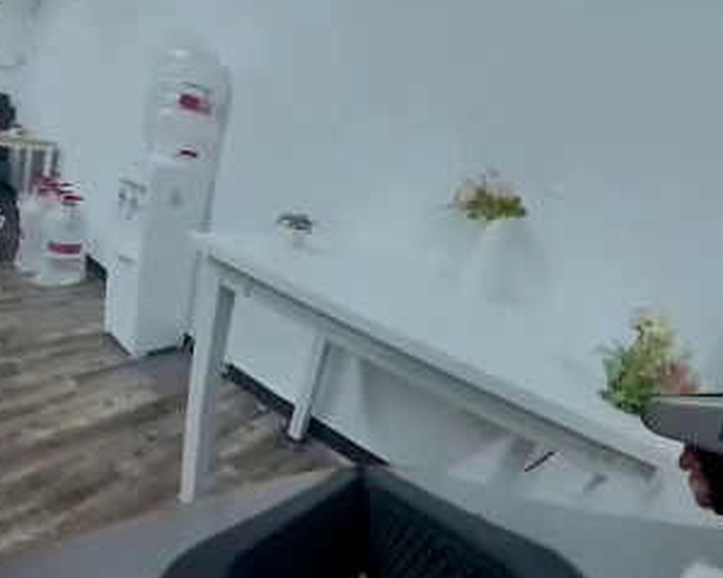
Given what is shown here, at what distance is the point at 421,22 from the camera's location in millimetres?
1001

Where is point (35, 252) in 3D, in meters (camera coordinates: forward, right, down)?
(1.757, -1.952, -0.221)

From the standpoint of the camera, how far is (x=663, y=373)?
403 millimetres

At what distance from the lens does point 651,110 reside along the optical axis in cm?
74.8

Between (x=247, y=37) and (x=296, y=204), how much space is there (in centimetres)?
80.0

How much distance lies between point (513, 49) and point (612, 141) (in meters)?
0.38

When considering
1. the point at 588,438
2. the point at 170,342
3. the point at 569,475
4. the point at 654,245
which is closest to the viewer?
the point at 588,438

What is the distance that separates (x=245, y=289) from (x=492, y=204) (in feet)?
1.98

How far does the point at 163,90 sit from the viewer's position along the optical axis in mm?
1246

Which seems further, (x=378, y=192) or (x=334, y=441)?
(x=334, y=441)

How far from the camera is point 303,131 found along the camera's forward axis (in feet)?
4.09

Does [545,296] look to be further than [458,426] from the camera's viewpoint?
No

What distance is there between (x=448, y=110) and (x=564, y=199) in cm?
42.2

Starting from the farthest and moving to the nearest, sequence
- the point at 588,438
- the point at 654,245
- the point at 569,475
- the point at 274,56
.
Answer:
1. the point at 274,56
2. the point at 569,475
3. the point at 654,245
4. the point at 588,438

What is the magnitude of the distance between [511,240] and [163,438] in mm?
1266

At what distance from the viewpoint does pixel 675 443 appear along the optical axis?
1.221ft

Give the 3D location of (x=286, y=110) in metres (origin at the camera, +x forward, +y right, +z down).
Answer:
(1.271, -0.279, -0.668)

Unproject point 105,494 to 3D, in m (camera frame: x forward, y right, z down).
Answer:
(0.814, -0.714, 0.572)

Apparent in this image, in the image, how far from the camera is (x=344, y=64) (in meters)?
1.14

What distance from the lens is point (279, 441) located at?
4.196ft

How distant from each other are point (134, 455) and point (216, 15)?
185.7 centimetres

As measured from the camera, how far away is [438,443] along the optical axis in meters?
1.12

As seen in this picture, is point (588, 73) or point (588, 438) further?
point (588, 73)
